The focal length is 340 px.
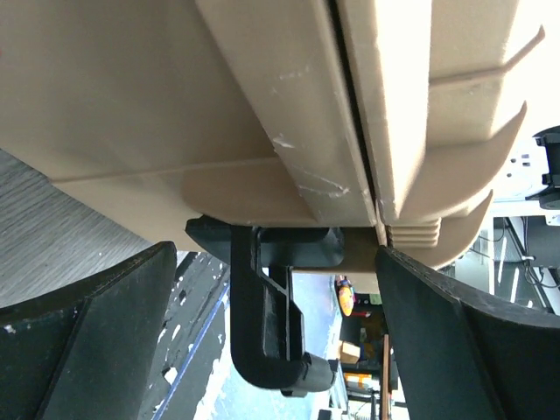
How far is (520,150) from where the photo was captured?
40.1cm

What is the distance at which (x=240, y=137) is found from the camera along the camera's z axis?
0.117 m

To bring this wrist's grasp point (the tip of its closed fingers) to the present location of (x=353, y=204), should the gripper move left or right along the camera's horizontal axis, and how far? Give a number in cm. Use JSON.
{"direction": "right", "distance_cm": 2.3}

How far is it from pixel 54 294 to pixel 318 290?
0.660 metres

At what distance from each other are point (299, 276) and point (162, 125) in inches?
20.01

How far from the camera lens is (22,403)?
0.211 feet

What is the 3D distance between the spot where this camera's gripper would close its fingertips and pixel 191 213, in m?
0.056

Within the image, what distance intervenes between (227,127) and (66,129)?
0.225 ft

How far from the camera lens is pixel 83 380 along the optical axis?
7.9 cm

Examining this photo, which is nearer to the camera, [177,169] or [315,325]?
[177,169]

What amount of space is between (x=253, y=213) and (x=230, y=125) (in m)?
0.031

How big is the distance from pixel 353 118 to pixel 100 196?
0.158m

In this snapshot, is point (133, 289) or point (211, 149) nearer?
point (133, 289)

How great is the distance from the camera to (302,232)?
0.128 meters

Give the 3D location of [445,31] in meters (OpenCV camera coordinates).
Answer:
(0.038, -0.041, 0.077)

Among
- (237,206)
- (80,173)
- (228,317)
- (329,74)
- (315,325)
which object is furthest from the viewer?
(315,325)

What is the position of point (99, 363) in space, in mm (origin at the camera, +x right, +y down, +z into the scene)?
(-46, 38, 86)

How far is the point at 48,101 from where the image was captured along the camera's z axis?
4.65 inches

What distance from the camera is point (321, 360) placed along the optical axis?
12.2 centimetres

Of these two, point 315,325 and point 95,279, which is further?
point 315,325

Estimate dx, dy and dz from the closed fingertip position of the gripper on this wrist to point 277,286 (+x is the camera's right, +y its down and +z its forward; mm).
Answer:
(1, 12, -17)

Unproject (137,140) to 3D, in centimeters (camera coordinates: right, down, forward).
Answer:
(-5.4, -2.7, 13.0)

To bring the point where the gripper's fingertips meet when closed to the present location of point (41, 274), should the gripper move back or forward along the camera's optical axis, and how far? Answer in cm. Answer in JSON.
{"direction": "forward", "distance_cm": 2.9}

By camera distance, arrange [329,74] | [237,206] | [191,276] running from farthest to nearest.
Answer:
1. [191,276]
2. [237,206]
3. [329,74]

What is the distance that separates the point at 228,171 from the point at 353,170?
6.2cm

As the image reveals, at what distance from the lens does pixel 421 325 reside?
102 millimetres

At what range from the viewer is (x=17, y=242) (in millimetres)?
168
